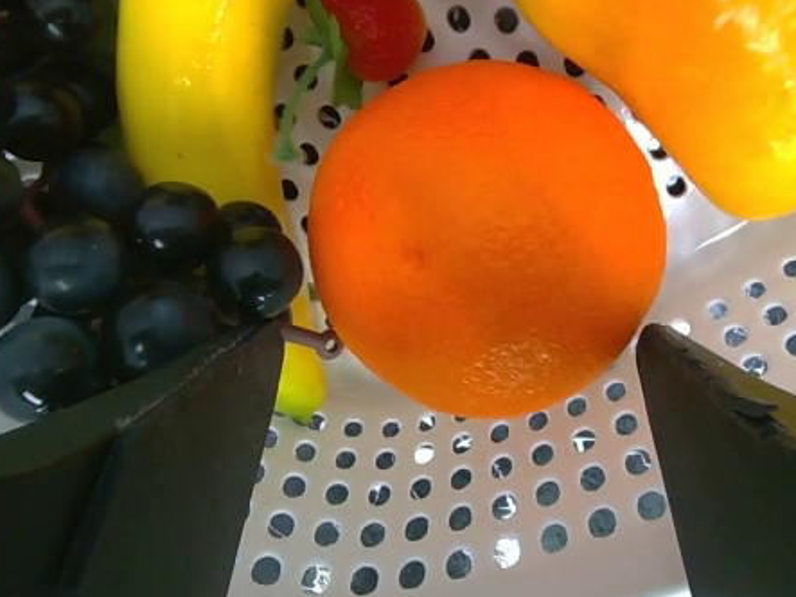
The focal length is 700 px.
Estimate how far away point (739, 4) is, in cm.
11.9
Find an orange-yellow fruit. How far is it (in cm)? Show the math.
Pixel: (487, 222)
Edge pixels: (361, 112), (611, 362)
Size in the image = sqrt((611 - 361)**2 + (362 - 112)**2) = 354 px
True size ~ 7.3 cm
Distance = focal length * true size / size in the image = 700 * 7.3 / 354 = 14.4 cm
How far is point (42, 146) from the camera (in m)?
0.139
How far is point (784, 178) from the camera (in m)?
0.134
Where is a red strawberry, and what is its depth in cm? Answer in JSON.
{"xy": [380, 15], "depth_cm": 16.5}
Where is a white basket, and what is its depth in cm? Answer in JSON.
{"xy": [415, 536], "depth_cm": 17.3}
